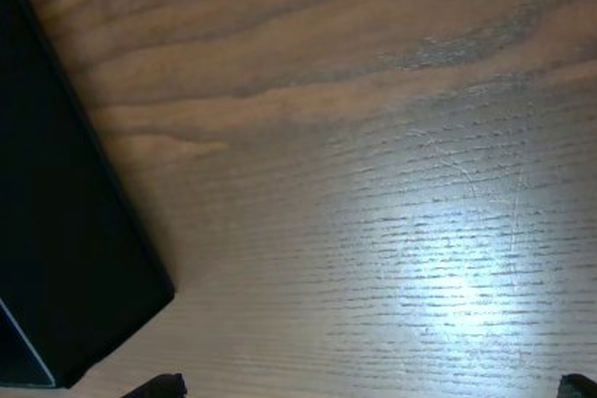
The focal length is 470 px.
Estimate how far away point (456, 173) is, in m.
0.19
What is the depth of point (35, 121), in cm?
22.5
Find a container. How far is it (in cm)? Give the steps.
Location: (9, 199)
Opposite edges: (40, 31), (40, 387)
Size in the image = 387 - 31 = 356 px
Real size ≈ 17.4 cm
Depth = focal length × real size / size in the image = 470 × 17.4 / 356 = 23.0 cm
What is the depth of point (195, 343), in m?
0.30
